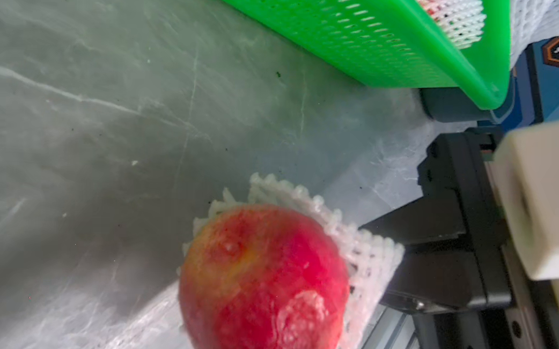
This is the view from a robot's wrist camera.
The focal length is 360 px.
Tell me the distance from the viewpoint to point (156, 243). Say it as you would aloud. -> Seventeen centimetres.
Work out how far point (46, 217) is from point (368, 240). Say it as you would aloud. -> Twelve centimetres.
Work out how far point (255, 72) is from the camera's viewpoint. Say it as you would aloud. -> Twenty-two centimetres.
